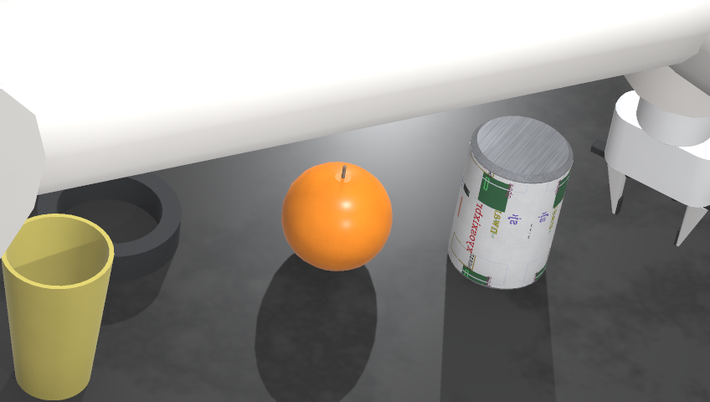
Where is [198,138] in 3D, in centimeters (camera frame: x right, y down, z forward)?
(-6.8, -2.7, 84.0)

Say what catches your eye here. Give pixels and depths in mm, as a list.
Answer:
- cup (56, 312): 1211 mm

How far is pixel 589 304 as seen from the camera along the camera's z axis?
1413 millimetres

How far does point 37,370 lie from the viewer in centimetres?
125.3

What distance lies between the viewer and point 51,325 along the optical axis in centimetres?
121.9

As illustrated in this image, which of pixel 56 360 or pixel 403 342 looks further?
pixel 403 342

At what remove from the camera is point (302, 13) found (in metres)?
0.87

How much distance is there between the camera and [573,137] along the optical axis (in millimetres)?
1564

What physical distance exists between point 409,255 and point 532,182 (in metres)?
0.13

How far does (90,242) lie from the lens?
4.103 feet

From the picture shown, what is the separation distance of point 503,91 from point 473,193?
38.7 centimetres

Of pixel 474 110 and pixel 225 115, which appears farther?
pixel 474 110

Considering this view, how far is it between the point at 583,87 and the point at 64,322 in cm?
57.4

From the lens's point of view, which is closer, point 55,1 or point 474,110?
point 55,1

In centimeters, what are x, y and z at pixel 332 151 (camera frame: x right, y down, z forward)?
(-1.7, -3.9, 151.1)

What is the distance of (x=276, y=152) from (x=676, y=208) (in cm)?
31.5

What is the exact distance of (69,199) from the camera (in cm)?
141.3

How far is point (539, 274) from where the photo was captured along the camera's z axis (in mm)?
1417
